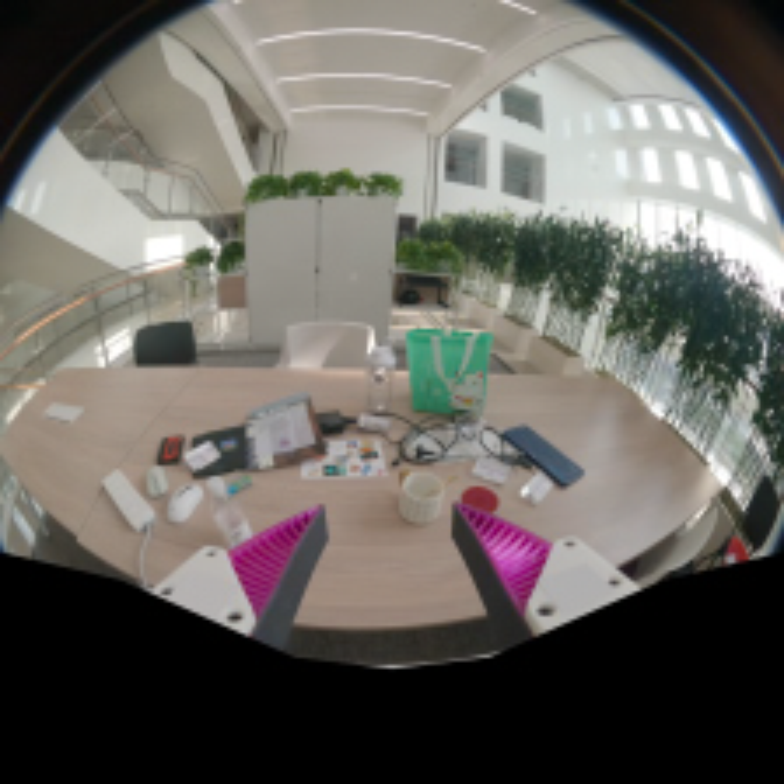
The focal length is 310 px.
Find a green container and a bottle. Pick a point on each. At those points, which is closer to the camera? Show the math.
Green container: at (446, 372), depth ≈ 91.4 cm
Bottle: at (225, 512), depth ≈ 43.6 cm
Depths: 43.6 < 91.4
Closer: bottle
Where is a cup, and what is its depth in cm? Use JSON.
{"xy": [421, 484], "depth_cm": 62.5}
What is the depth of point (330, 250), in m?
2.78
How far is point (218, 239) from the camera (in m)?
5.30
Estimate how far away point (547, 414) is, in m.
1.03
